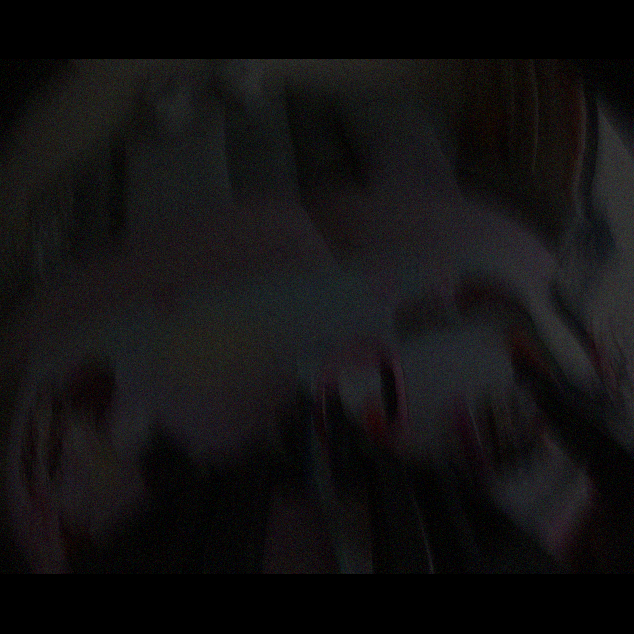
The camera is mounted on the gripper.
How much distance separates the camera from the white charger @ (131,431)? 16.0 centimeters.
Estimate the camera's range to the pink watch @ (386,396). 11.8 centimeters.
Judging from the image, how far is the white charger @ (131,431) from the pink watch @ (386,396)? 21.6 centimeters.
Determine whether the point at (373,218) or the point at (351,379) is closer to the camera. The point at (351,379).
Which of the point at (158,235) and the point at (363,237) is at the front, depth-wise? The point at (363,237).
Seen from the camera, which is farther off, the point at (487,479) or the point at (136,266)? The point at (136,266).
